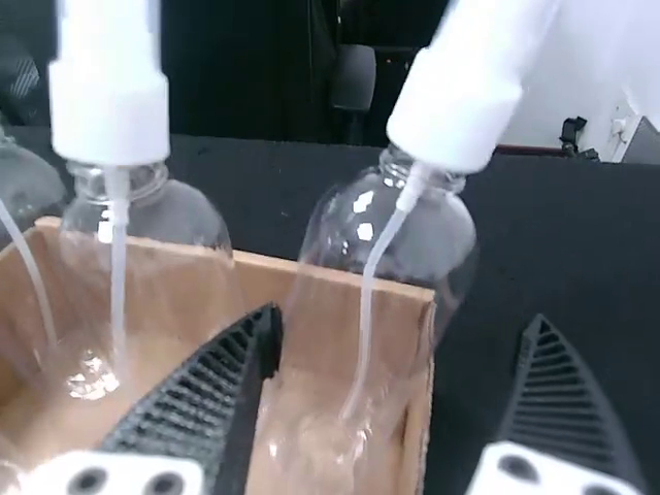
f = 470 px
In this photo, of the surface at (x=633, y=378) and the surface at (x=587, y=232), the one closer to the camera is the surface at (x=633, y=378).
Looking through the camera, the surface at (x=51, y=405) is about 17.2 centimeters away.
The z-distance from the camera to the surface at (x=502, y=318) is 19.6 centimeters.
